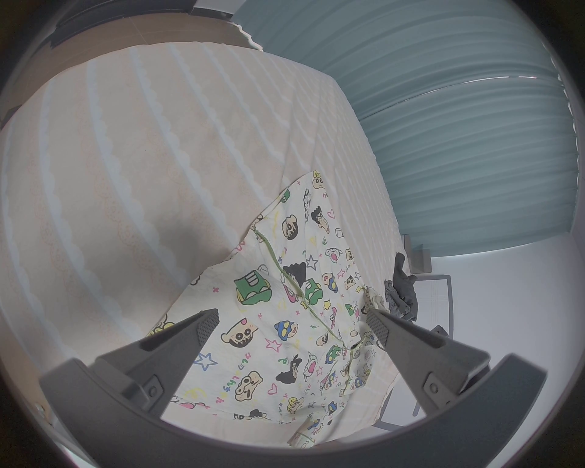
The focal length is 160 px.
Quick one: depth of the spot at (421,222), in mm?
1340 mm
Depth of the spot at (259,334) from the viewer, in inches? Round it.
8 in
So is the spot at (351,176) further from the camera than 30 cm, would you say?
yes
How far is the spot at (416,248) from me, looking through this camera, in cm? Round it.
160 cm
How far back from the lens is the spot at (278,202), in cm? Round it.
24 cm
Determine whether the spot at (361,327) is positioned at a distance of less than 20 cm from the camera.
no
